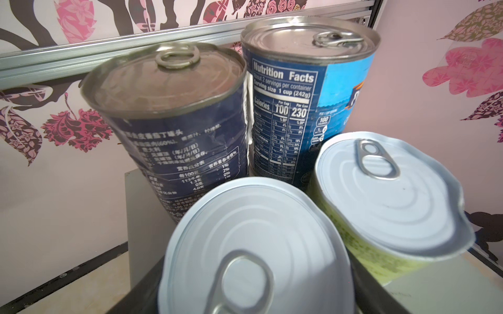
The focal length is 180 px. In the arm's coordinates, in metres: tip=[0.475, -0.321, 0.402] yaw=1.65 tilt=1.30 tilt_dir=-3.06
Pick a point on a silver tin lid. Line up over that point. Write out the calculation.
Silver tin lid: pixel (255, 252)
Where the gripper would land: (252, 250)
Offset right in the image: about 0.002 m
Offset up in the image: about -0.008 m
Image right, in the arm's axes = (cos(yaw), sin(yaw)) = (cos(1.65), sin(1.65)) = (-0.079, 0.997)
Image up, in the arm's axes = (-sin(yaw), cos(yaw)) = (-0.997, -0.079)
Move = offset right * image right + offset up * image up = 0.002 * (-0.079, 0.997) + (-0.008) * (-0.997, -0.079) = (0.008, 0.003) m
Goal = tip + move = (0.475, -0.321) + (0.008, 0.003) = (0.483, -0.318) m
Length of the move = sqrt(0.008^2 + 0.003^2) = 0.009 m
Lined up before moving (within 0.02 m)? 0.009 < 0.02, so yes
